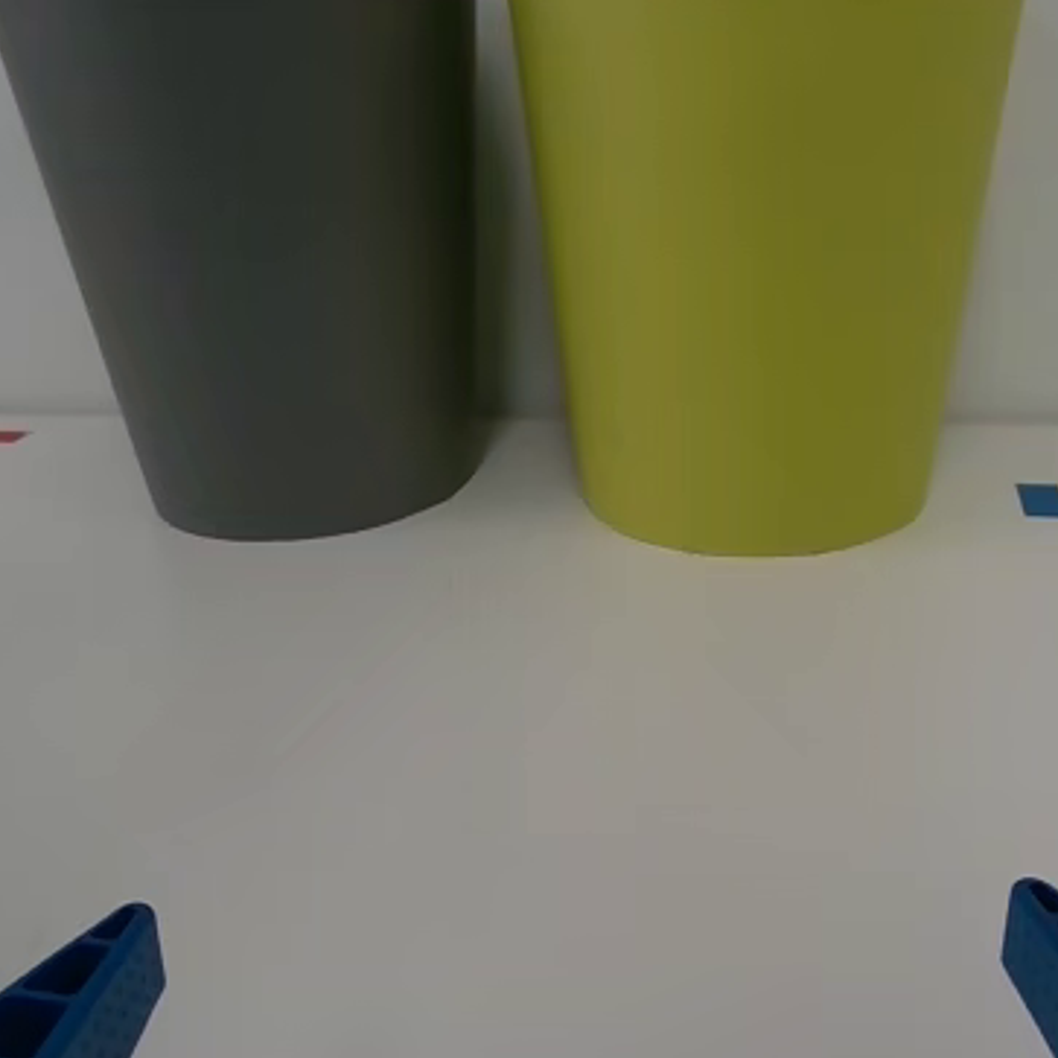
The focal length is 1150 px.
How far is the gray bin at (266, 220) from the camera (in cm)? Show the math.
Physical size ~ 16.5 cm
Edges: (69, 244), (474, 238)
Apparent size = sqrt((474 - 69)**2 + (244 - 238)**2) = 405 px
Depth = focal length * physical size / apparent size = 1150 * 16.5 / 405 = 46.9 cm
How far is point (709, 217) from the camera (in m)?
0.40
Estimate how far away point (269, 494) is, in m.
0.49
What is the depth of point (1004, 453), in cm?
55.3
